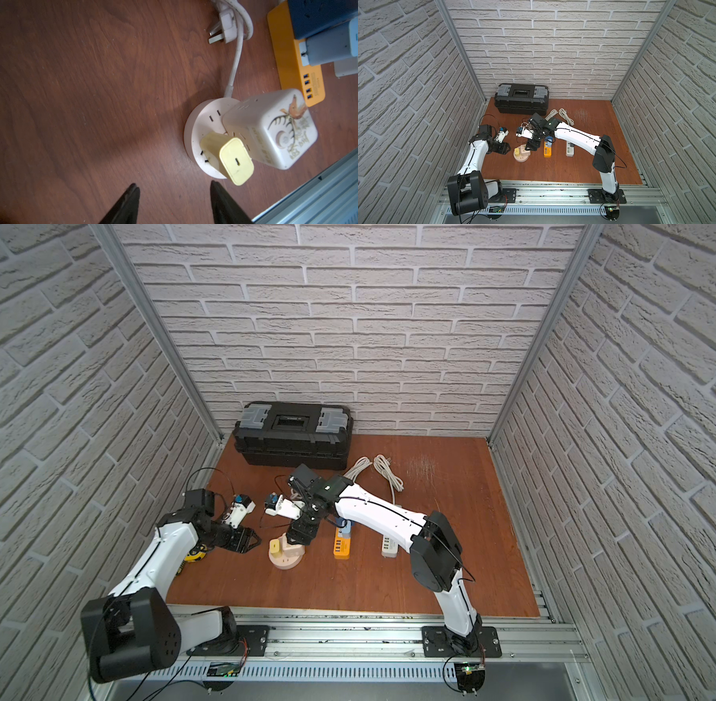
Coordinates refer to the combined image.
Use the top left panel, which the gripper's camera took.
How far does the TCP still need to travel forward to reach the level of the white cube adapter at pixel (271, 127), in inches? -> 1.1 inches
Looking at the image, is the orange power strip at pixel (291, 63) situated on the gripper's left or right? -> right
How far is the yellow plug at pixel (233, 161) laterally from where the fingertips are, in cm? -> 5.2 centimeters to the right
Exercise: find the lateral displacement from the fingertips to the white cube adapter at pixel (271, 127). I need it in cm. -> 8.1 centimeters to the right
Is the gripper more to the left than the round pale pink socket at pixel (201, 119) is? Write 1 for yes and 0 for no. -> 1
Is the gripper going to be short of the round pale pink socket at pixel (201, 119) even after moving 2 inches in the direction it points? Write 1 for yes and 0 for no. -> 1
